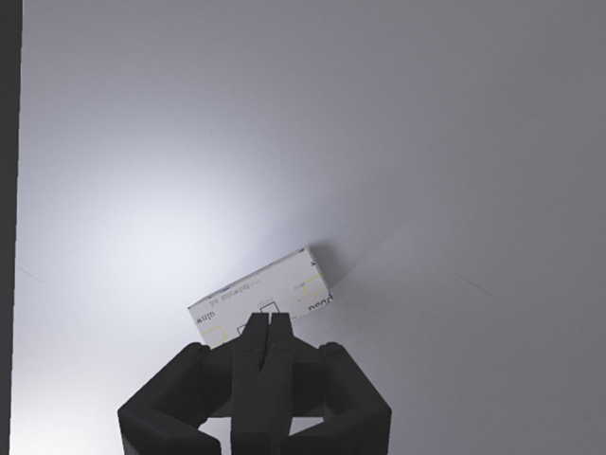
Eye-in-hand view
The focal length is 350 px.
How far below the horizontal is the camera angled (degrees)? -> about 89 deg
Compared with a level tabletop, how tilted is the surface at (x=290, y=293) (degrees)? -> about 0 deg
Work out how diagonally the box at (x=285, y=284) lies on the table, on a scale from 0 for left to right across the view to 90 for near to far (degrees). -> about 27 deg
